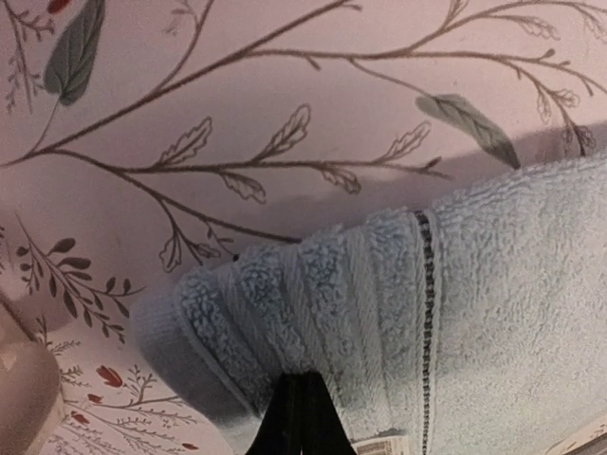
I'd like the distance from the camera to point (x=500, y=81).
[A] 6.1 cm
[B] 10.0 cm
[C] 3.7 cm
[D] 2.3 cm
A
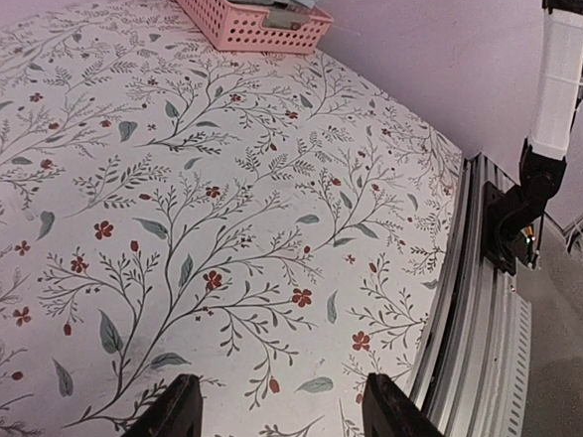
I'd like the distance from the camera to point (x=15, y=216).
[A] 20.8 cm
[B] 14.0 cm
A
